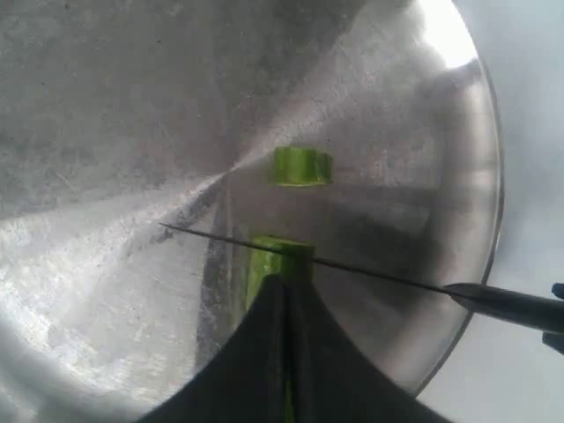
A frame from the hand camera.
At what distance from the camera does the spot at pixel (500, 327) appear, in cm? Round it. I'd estimate 22 cm.
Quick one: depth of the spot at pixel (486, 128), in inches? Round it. Looks like 9 in.
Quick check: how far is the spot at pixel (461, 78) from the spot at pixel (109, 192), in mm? 172 mm or so.
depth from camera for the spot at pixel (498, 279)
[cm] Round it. 22 cm.
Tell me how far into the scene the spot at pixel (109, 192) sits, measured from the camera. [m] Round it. It's 0.18 m away.
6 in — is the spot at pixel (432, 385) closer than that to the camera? no
